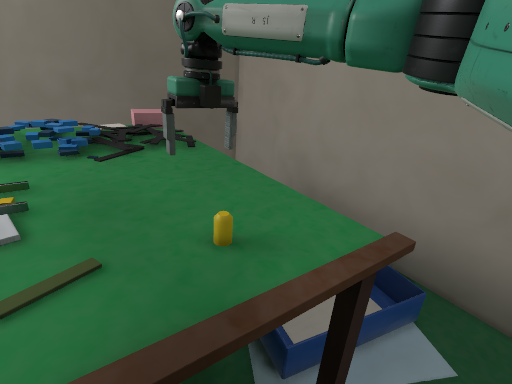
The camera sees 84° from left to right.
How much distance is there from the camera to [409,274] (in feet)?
5.794

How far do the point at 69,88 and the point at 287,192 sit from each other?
209.2 cm

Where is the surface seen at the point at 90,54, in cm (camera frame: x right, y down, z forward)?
(-124.3, -103.3, 213.3)

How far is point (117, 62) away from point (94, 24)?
27.7cm

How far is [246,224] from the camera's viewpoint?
0.694 metres

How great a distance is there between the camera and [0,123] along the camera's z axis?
197.9 cm

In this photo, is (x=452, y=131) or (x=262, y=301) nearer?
(x=262, y=301)

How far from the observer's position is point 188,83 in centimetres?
46.7

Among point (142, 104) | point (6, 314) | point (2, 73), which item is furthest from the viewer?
point (142, 104)

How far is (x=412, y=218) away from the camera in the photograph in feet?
5.542

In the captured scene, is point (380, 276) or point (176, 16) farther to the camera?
point (380, 276)

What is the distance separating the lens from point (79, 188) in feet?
2.695

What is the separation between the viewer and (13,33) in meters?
1.861

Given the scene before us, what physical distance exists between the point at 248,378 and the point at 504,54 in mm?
1273

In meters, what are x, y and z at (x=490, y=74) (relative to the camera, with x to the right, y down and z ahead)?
(0.136, -0.068, 0.164)

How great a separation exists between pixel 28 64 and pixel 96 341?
2341mm

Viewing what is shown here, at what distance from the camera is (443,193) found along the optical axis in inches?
60.15

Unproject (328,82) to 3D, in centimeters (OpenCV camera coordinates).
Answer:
(51.3, -77.5, 201.1)

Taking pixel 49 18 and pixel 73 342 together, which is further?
pixel 49 18

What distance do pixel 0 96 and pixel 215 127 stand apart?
1665 mm

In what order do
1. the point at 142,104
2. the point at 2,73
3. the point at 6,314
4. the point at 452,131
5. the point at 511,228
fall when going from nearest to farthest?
the point at 6,314 < the point at 511,228 < the point at 452,131 < the point at 2,73 < the point at 142,104

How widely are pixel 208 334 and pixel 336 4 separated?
0.434m

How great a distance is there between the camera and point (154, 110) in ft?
5.620
